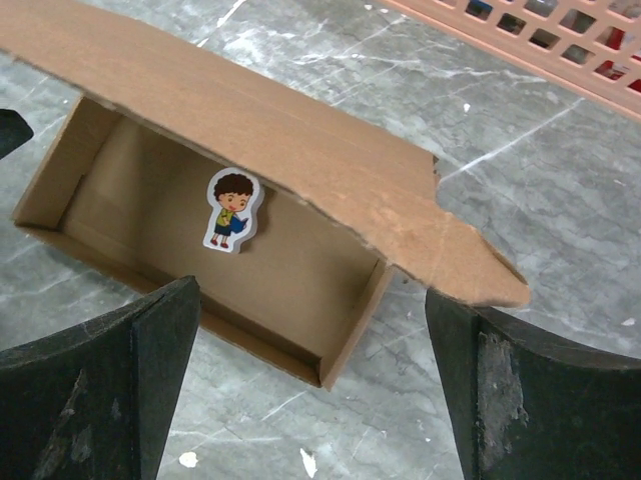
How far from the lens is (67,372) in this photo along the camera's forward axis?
75mm

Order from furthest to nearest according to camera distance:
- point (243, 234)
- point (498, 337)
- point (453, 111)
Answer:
point (453, 111) → point (243, 234) → point (498, 337)

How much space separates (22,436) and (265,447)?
19.0 centimetres

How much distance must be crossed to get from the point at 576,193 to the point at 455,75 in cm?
10.5

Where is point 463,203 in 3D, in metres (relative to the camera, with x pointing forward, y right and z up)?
(0.241, 0.083, 0.021)

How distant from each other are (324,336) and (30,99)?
250 millimetres

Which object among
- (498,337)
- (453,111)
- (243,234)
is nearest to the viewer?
(498,337)

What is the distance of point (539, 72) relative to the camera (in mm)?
245

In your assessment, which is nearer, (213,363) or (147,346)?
(147,346)

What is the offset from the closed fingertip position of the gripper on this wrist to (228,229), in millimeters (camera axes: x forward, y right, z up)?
(78, -54, 21)

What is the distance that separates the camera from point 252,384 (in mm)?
234

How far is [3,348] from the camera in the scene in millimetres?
242

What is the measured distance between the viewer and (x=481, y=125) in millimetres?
246

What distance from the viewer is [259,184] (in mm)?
231

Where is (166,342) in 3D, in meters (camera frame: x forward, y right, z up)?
(0.119, -0.049, -0.032)

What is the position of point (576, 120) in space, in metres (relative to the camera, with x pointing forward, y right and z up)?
(0.244, 0.156, 0.073)

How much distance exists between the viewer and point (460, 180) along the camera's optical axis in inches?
9.57

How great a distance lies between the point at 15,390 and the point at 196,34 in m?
0.26

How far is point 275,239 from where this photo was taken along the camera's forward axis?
0.24 meters

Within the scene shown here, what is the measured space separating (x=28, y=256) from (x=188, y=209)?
0.355 ft

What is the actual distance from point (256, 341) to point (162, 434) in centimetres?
11.5

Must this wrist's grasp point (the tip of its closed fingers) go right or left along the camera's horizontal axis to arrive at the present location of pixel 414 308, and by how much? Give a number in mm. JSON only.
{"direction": "right", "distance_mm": 55}

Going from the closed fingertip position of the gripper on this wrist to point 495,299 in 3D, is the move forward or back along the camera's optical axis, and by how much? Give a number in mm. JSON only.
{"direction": "back", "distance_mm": 39}

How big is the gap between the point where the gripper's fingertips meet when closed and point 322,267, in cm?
9.0

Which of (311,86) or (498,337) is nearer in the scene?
(498,337)

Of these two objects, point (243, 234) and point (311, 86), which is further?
point (311, 86)

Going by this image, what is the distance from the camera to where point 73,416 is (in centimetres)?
7.6
